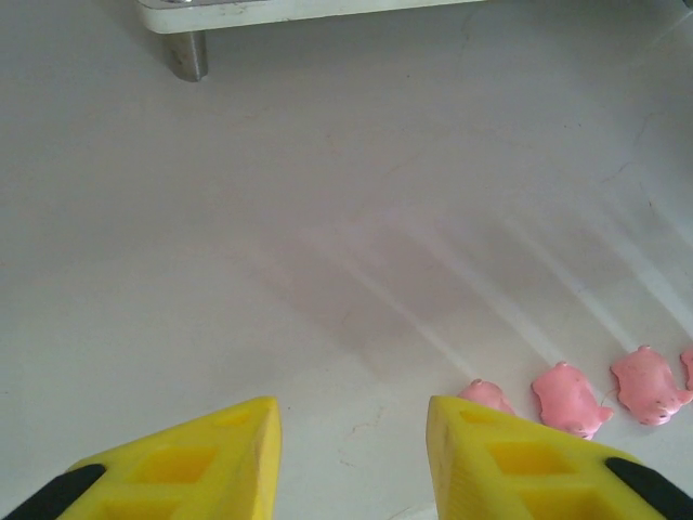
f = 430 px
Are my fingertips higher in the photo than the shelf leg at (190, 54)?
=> no
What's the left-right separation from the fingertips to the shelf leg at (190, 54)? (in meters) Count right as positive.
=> -0.092
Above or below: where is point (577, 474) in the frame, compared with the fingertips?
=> below
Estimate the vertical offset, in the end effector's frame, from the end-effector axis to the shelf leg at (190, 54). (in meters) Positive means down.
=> -0.073
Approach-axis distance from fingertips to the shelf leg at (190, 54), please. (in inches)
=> 7.8
